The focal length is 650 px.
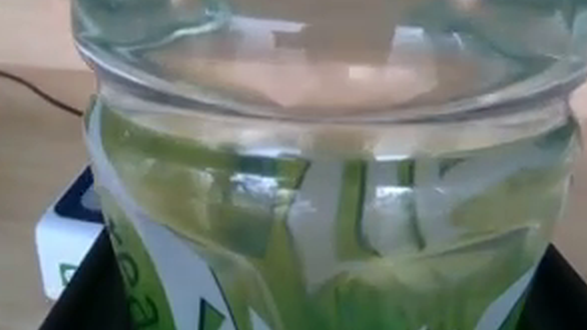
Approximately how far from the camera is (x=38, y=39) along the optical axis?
2.353 ft

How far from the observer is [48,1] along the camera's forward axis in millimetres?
686

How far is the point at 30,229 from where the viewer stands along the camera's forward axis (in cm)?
44.8

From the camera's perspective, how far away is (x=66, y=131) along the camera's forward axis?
58.3 cm
